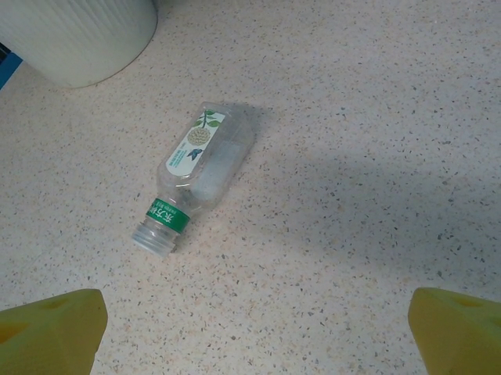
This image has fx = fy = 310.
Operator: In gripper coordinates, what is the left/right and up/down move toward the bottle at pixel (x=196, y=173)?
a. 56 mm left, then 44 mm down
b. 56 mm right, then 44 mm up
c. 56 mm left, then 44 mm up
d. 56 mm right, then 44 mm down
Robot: a
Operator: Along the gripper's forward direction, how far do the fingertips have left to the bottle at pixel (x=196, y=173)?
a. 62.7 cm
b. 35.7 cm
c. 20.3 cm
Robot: c
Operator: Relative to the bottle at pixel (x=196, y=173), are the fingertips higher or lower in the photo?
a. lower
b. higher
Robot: a
